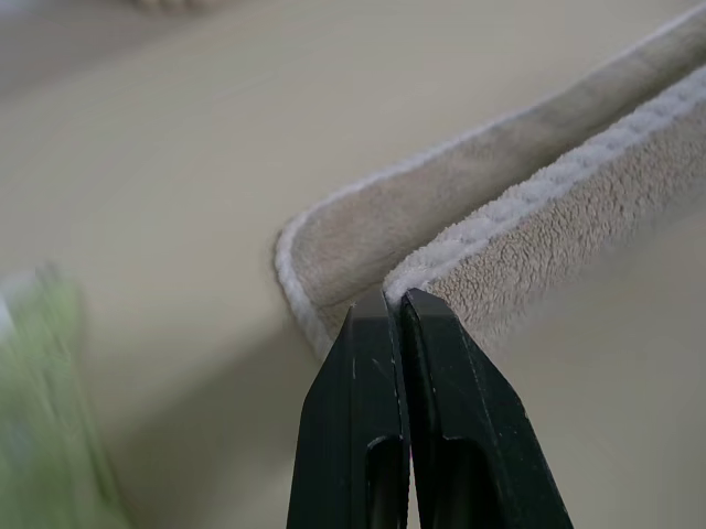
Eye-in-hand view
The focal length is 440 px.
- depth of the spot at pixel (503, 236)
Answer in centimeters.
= 11.4
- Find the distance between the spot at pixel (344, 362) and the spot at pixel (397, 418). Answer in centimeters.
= 1.3
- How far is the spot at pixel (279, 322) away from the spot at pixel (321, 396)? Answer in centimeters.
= 13.1
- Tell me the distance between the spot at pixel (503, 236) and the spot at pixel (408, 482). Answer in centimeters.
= 7.2
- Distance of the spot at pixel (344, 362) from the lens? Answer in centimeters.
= 7.0
